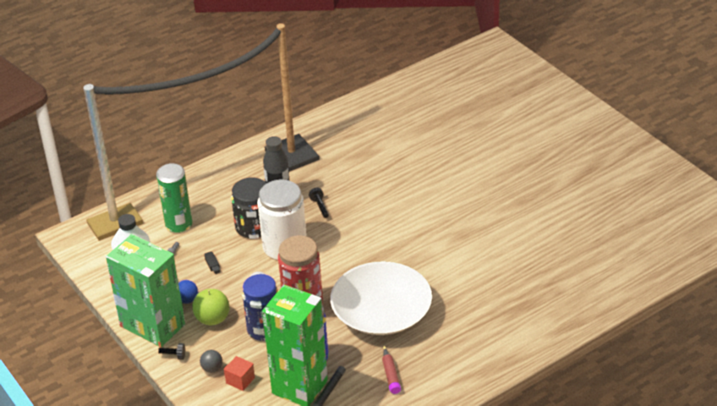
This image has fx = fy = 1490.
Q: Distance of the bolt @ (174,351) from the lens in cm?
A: ~257 cm
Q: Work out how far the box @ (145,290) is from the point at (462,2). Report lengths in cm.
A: ~228 cm
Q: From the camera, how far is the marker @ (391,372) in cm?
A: ~251 cm
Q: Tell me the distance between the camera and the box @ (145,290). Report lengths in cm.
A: ~252 cm
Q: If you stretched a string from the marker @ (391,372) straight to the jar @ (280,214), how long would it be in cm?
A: ~37 cm
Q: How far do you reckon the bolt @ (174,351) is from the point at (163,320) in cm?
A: ~6 cm
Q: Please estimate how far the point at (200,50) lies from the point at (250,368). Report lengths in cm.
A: ~207 cm
